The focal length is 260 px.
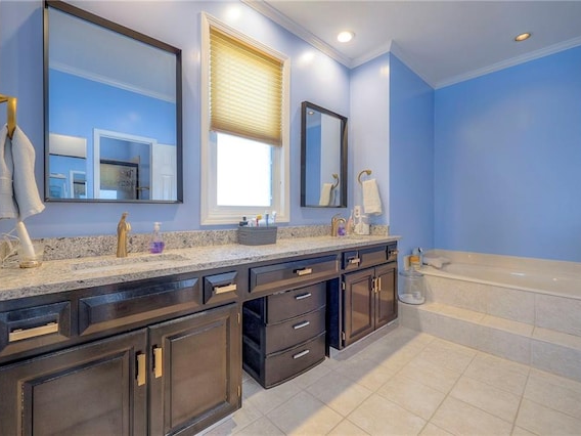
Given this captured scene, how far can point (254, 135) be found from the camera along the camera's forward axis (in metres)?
2.04

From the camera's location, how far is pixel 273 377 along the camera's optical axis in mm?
1606

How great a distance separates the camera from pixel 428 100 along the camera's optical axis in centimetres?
334

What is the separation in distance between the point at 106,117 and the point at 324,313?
1.80 meters

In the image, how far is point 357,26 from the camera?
7.58 ft

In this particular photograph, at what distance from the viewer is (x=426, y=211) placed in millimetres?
3291

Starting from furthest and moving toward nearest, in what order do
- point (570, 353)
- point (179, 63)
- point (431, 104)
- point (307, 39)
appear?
1. point (431, 104)
2. point (307, 39)
3. point (570, 353)
4. point (179, 63)

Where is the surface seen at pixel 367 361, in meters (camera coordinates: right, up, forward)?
(0.57, -1.08, 2.00)

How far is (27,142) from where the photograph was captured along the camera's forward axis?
95 centimetres

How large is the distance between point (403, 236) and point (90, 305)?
2698 mm

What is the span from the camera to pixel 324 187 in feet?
8.54

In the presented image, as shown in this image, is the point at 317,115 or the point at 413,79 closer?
the point at 317,115

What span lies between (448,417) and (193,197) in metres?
1.94

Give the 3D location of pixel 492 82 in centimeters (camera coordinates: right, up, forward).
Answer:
(227, 153, 307)

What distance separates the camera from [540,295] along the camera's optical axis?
87.8 inches

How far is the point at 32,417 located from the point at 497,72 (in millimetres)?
4441

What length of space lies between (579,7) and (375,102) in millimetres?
1586

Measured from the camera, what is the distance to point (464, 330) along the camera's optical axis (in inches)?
91.0

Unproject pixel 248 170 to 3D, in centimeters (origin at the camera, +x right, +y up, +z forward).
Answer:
(-34, 38, 208)

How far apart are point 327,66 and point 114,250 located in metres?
2.47

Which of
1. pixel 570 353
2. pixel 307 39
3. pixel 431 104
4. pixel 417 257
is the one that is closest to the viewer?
pixel 570 353

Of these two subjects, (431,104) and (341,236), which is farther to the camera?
(431,104)

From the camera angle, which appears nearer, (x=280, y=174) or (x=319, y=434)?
(x=319, y=434)
